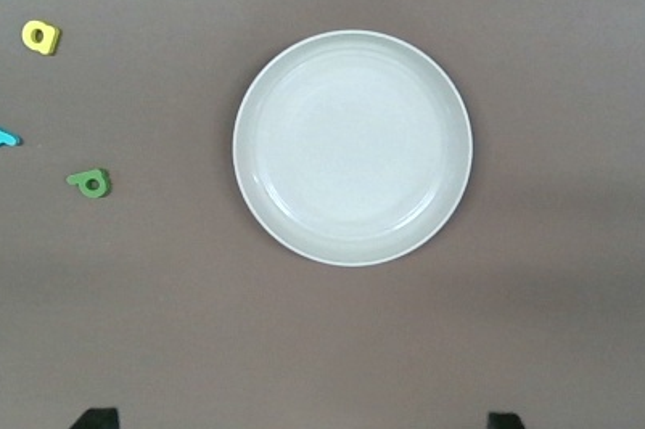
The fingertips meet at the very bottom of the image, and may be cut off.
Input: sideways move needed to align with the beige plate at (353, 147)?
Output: 1.7 centimeters to the right.
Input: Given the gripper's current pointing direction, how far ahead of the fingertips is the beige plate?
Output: 38.2 centimeters.
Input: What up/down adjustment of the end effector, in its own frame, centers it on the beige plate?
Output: 6.2 centimeters up.
